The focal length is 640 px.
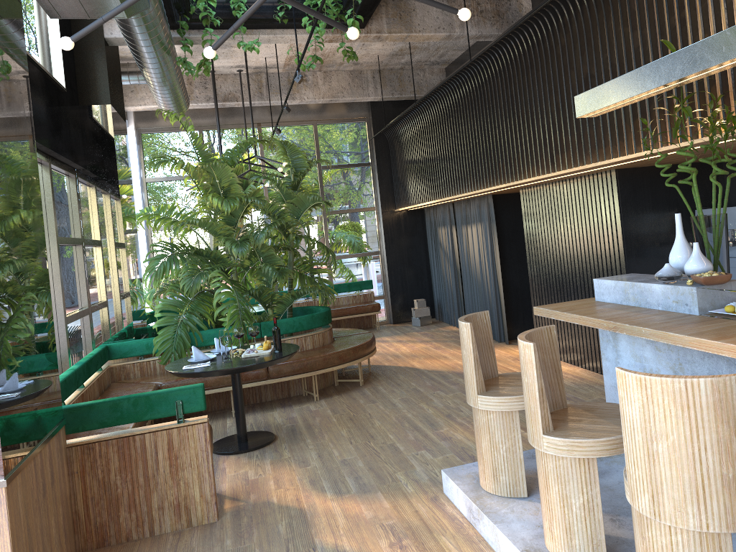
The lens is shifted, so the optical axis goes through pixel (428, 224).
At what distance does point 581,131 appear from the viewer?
5.44m

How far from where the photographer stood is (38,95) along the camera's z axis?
502cm

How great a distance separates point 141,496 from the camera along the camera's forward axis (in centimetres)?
382

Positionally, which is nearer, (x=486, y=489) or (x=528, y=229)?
(x=486, y=489)

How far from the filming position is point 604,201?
20.1ft

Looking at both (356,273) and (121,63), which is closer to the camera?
(121,63)

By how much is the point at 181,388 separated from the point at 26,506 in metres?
1.07

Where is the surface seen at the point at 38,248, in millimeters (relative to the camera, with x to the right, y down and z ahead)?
(-2190, 131, 3580)

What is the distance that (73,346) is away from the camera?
5.90 metres

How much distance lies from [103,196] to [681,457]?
6.20 m

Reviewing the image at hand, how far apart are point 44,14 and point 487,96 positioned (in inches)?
174

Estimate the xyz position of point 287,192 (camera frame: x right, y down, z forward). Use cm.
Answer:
(-169, -38, 762)

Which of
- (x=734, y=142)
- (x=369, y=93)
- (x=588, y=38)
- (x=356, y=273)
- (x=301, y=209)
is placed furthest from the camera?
(x=356, y=273)

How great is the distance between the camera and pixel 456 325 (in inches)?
408

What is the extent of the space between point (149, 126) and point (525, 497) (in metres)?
9.26

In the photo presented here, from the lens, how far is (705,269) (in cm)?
354

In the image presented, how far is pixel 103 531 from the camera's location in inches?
148

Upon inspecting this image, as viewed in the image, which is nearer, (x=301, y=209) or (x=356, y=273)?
(x=301, y=209)

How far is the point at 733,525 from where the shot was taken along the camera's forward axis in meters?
1.96

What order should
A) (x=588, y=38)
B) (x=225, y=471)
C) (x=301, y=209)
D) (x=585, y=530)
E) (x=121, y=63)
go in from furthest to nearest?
(x=121, y=63), (x=301, y=209), (x=588, y=38), (x=225, y=471), (x=585, y=530)

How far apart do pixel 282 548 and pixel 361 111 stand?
898cm

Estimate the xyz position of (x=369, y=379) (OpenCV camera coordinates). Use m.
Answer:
(-0.68, 1.78, 7.33)

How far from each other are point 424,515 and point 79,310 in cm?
428
